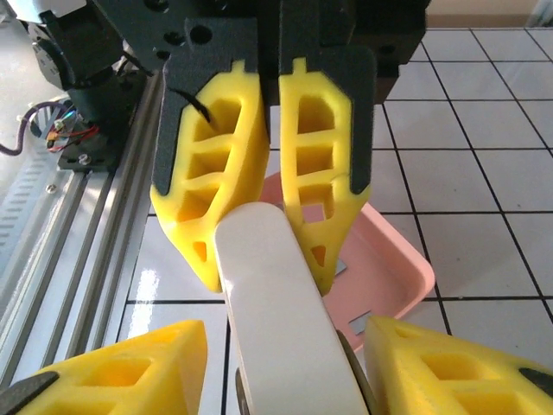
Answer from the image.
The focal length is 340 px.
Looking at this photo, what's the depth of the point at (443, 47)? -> about 578 mm
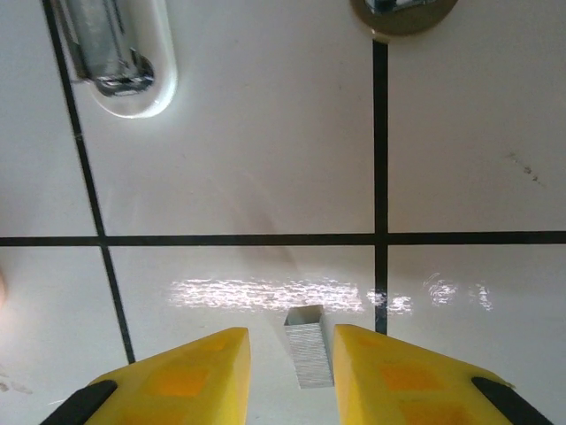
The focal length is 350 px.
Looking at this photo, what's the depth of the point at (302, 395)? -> about 133 mm
